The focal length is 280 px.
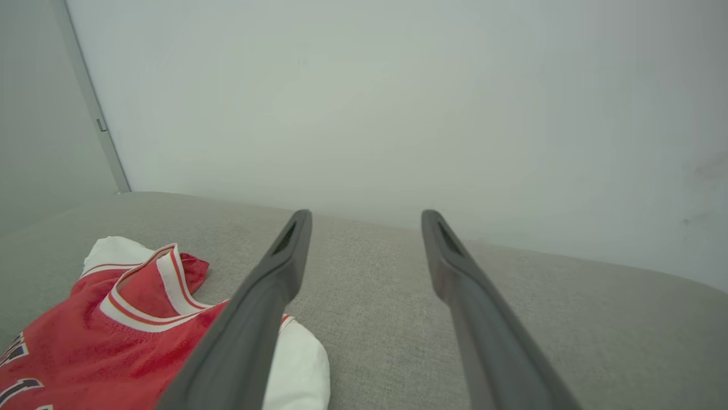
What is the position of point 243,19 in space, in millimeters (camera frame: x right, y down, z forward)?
(-244, -372, 554)

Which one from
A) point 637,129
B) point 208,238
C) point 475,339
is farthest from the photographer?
point 637,129

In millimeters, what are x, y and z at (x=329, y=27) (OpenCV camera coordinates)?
(-63, -328, 514)

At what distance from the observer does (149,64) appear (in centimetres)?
65.8

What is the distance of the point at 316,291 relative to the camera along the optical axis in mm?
304

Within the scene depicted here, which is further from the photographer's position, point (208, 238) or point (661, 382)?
point (208, 238)

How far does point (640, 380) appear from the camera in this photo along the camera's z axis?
8.57 inches

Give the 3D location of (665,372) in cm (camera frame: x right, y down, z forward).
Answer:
(26.6, 15.0, 22.4)

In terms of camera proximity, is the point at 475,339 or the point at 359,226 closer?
the point at 475,339

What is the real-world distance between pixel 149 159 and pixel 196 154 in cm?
18.7

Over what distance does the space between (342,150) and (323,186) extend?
0.103m

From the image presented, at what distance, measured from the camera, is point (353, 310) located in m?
0.281

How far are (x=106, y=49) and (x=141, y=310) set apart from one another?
799mm

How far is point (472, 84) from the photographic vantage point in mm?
485

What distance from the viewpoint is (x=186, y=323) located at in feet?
0.773

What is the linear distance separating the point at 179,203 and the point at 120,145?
19.19 inches

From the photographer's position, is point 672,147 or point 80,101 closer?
point 672,147

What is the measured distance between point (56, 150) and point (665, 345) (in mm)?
1201

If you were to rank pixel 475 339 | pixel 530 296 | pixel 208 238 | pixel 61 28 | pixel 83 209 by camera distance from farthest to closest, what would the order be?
pixel 61 28 > pixel 83 209 > pixel 208 238 > pixel 530 296 > pixel 475 339

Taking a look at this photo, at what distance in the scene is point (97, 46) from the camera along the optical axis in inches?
26.72

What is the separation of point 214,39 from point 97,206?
41.4 cm

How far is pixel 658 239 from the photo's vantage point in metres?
0.494

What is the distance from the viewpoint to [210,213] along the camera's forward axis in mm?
483
